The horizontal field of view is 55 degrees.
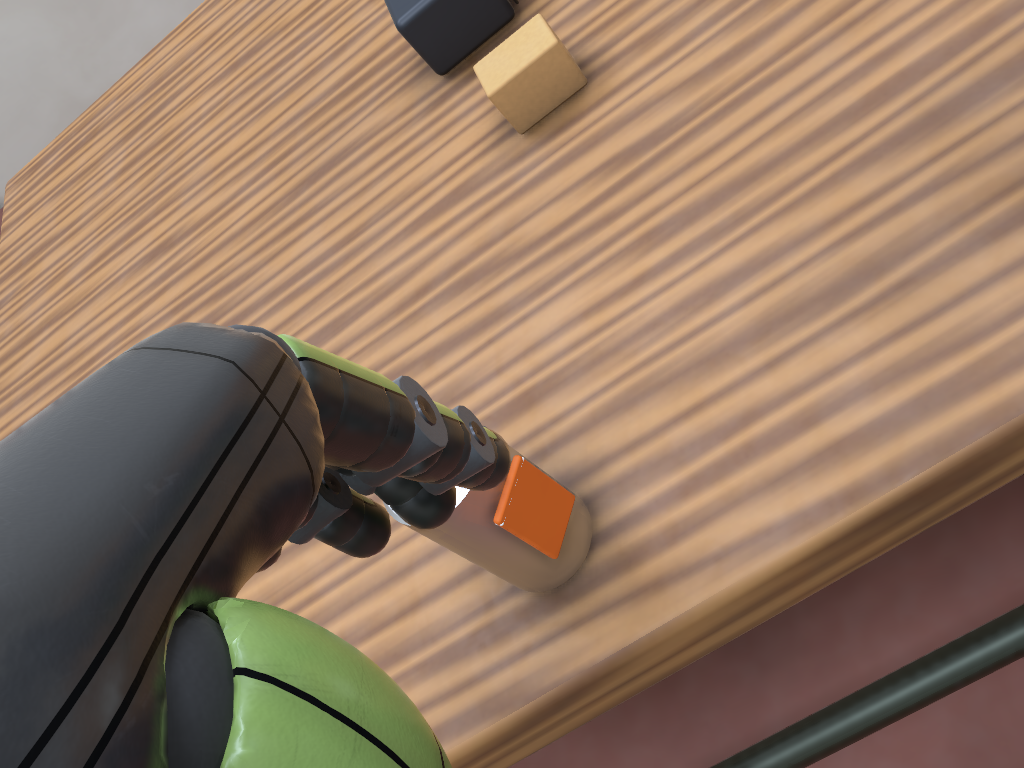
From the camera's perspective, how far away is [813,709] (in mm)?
1244

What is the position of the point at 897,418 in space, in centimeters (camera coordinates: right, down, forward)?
(19.9, 1.8, 50.7)

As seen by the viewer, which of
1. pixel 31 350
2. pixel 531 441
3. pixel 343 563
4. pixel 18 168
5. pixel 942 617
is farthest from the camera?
pixel 18 168

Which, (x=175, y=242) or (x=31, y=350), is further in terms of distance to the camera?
(x=31, y=350)

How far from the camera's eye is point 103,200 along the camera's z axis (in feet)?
3.890

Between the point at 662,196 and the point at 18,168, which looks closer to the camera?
the point at 662,196

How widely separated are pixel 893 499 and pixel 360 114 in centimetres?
64.6

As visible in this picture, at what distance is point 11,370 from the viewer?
3.652ft

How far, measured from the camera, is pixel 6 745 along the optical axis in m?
0.072

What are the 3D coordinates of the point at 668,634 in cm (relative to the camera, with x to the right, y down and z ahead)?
(8.5, 13.5, 53.0)

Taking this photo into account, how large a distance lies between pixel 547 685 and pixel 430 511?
0.358 metres

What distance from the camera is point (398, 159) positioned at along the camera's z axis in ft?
2.861

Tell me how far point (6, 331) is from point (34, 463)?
1.207 m

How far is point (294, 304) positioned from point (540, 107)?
0.897 feet

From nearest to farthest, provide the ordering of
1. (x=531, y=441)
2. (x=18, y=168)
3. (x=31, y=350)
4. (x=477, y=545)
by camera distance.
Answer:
(x=477, y=545)
(x=531, y=441)
(x=31, y=350)
(x=18, y=168)

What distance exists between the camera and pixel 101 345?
102.1 cm

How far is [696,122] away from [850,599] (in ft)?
2.680

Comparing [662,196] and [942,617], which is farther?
[942,617]

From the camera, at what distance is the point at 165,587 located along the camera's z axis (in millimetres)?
93

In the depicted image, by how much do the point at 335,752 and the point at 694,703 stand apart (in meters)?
1.327

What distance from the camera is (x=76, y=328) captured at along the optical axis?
42.16 inches

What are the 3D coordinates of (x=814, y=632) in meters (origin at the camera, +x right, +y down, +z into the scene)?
(0.397, 0.326, 1.287)

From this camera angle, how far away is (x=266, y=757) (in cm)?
9.2
